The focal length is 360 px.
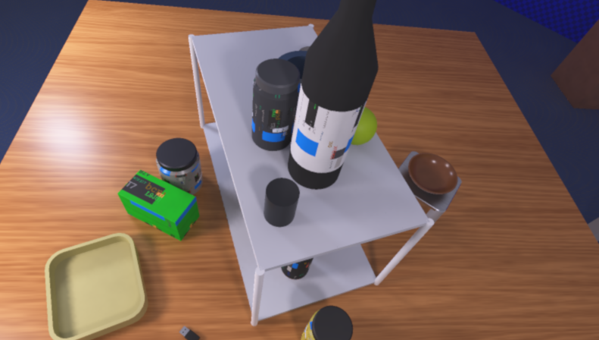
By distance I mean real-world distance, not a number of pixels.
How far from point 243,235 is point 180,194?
0.469ft

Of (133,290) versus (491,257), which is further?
(491,257)

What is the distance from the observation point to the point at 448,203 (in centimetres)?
71.9

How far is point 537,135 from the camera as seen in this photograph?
1.91 metres

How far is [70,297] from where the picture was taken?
0.60 meters

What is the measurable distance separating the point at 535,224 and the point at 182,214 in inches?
30.10

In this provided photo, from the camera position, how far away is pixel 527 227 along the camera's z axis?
0.81 m

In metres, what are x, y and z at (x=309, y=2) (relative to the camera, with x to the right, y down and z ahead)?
(0.066, -1.120, 2.410)

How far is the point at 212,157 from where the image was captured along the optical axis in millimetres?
800

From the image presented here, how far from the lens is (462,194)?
2.753ft

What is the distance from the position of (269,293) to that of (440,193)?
0.38 meters

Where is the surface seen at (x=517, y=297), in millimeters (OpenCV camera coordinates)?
(427, 250, 705)

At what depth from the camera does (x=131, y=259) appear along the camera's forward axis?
649mm

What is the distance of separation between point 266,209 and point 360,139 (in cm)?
18.0

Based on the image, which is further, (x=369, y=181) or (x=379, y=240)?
(x=379, y=240)

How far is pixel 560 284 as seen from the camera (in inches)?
28.91

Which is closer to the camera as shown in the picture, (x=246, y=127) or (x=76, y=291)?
(x=246, y=127)
